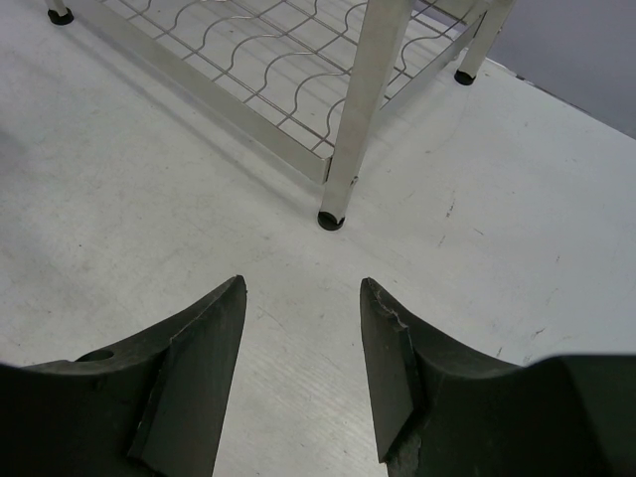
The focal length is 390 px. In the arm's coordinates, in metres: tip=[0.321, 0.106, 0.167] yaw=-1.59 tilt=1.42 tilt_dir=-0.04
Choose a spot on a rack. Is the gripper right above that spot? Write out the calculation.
Rack: at (268, 64)
Going straight down, the gripper lands at: (284, 373)
Error right in the image ≈ -0.034 m
Error up in the image ≈ 0.325 m
Image right, in the arm's axes = (cos(yaw), sin(yaw)) = (cos(-1.59), sin(-1.59)) = (-0.019, -1.000)
Image up, in the arm's axes = (-sin(yaw), cos(yaw)) = (1.000, -0.019)
Move = error right × image right + error up × image up = -0.034 × (-0.019, -1.000) + 0.325 × (1.000, -0.019) = (0.326, 0.028) m
Target = tip + move = (0.321, 0.106) + (0.326, 0.028) = (0.647, 0.134) m
Distance to move = √(0.326² + 0.028²) = 0.327 m
Lined up (within 0.02 m)? 0.327 ≥ 0.02, so no
